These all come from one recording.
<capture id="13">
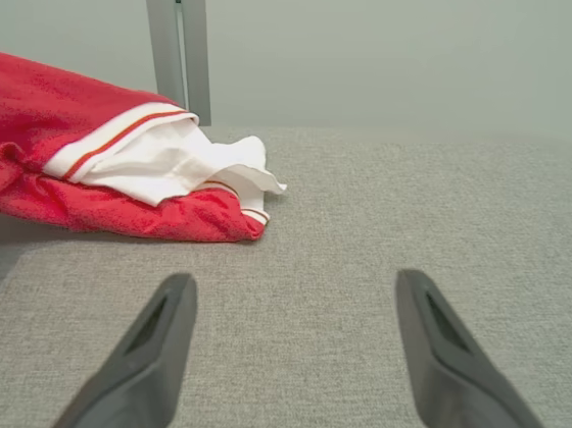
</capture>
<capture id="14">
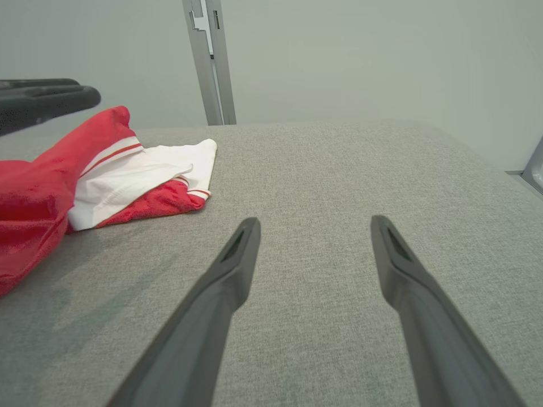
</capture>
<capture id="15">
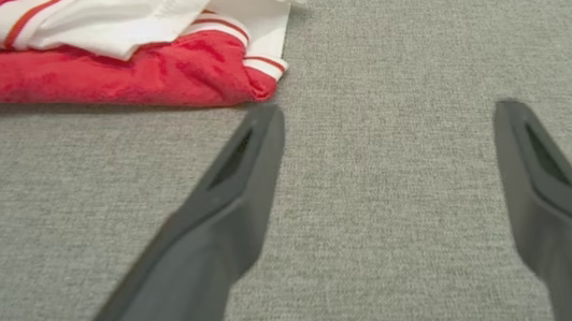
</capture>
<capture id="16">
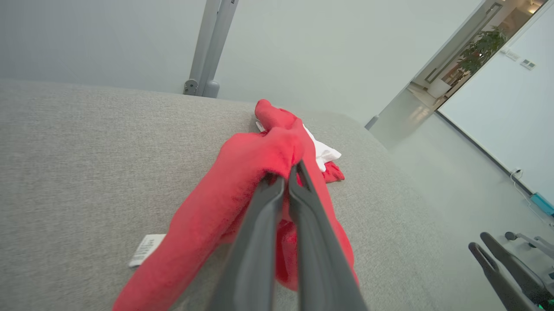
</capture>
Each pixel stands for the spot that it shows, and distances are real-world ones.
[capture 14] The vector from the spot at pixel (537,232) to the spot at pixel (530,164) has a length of 844 mm.
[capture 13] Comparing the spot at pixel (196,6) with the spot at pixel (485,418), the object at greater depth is the spot at pixel (196,6).
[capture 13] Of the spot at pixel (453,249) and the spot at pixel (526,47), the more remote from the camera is the spot at pixel (526,47).
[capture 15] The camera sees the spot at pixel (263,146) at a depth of 98 mm.
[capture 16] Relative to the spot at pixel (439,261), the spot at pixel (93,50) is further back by 101 mm.
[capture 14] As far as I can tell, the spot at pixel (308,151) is 362 mm from the camera.
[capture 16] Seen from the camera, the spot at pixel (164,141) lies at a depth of 257 mm.
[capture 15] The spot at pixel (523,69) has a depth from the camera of 238 mm.
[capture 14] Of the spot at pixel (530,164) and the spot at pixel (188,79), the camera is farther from the spot at pixel (530,164).
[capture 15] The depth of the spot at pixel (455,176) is 201 mm.
